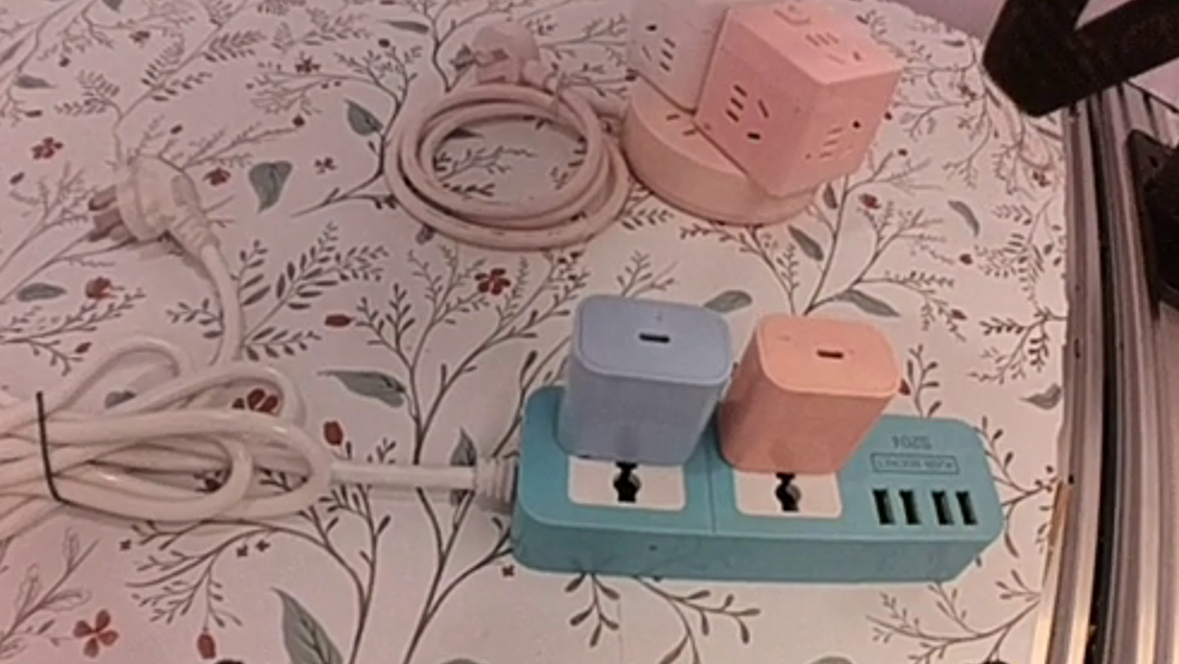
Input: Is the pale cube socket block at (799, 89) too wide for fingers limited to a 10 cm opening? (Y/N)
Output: N
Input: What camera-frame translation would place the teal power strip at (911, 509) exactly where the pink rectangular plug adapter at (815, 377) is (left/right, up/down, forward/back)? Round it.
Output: left: 4 cm; up: 5 cm; back: 3 cm
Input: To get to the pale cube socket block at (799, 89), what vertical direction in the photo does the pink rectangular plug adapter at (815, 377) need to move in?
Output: up
